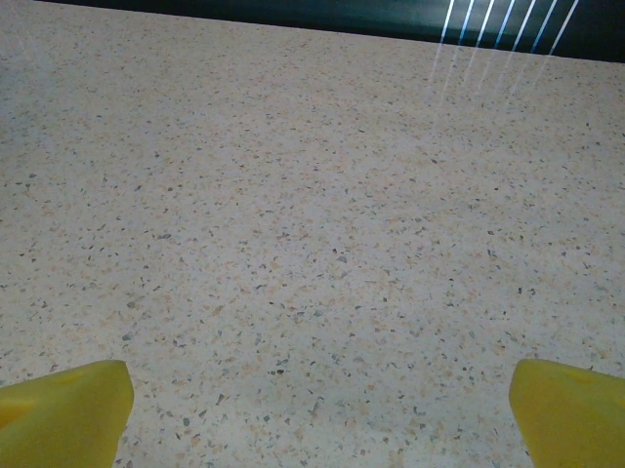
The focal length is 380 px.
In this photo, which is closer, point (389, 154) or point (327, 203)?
point (327, 203)

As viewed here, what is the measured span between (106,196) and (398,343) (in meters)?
0.193

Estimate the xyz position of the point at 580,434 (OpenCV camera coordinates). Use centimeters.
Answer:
(5.0, 3.7, 7.1)

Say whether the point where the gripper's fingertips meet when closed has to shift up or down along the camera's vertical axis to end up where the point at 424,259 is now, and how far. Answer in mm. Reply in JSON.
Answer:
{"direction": "up", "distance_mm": 22}

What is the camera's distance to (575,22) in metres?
0.367

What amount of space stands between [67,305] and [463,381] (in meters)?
0.193

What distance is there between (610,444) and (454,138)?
0.248m

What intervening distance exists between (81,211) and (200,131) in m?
0.098

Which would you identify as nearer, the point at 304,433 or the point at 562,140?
the point at 304,433

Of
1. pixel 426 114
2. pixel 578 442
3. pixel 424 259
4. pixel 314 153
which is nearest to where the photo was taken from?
pixel 578 442

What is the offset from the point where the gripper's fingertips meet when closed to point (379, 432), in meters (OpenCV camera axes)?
(0.026, 0.046, 0.064)

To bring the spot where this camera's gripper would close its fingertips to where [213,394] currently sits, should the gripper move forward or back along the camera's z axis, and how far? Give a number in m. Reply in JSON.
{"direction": "forward", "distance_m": 0.071}

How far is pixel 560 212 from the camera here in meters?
0.238

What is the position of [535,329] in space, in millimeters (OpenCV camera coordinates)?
(110, 45, 187)

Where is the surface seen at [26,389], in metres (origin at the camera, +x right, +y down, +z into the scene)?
(-0.058, 0.031, 0.076)

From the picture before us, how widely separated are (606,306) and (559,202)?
7.5cm

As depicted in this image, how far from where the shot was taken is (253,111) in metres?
0.295

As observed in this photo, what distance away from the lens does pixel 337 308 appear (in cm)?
19.2

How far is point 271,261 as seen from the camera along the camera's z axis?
208mm

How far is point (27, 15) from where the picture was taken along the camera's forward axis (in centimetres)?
39.2

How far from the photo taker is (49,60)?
33.7 centimetres

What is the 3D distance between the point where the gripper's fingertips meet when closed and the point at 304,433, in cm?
7.8

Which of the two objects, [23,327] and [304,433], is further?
[23,327]

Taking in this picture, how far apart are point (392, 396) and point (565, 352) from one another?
0.290 ft

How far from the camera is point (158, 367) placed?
171 mm

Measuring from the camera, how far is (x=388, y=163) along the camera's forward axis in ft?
0.860

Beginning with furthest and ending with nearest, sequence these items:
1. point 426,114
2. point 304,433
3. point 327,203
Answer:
1. point 426,114
2. point 327,203
3. point 304,433
